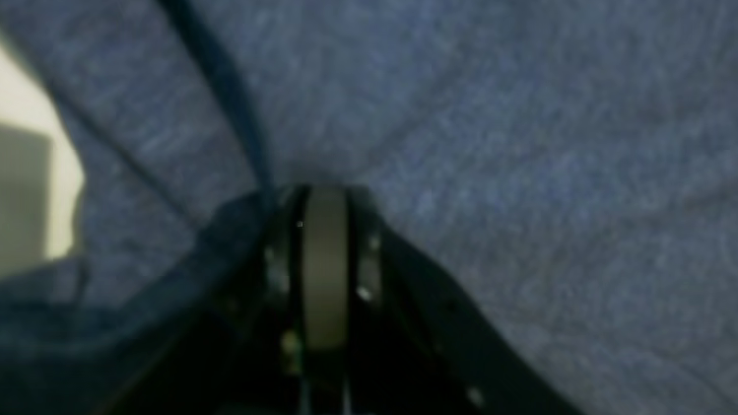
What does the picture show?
A blurry close-up of a dark gripper against rumpled blue-grey cloth, with a pale surface visible at the left edge.
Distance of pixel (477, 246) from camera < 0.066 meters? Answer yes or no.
No
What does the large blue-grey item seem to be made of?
It seems to be made of soft knitted fabric.
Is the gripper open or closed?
It looks closed.
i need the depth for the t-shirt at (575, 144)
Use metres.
0.140 meters
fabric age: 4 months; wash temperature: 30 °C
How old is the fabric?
The fabric is 4 months old.
